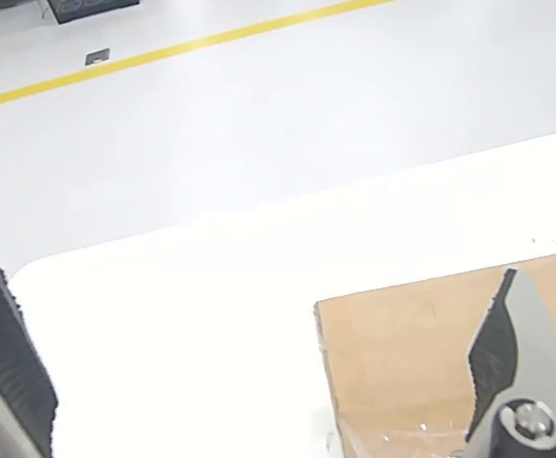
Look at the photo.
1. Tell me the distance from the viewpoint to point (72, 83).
217.3 centimetres or so.
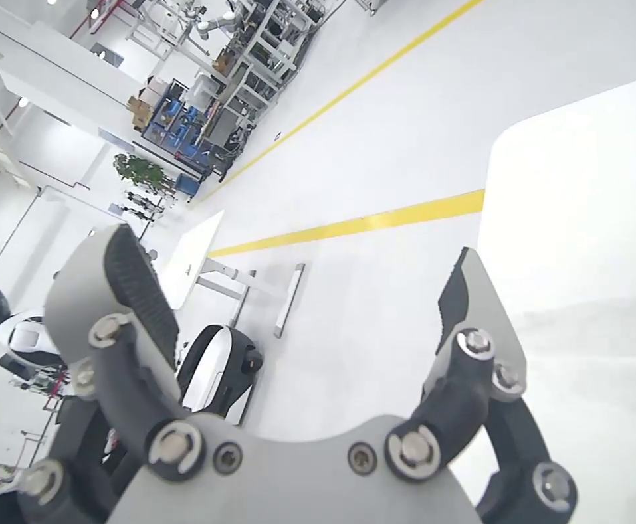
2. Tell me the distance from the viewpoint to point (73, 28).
546.9 centimetres or so.
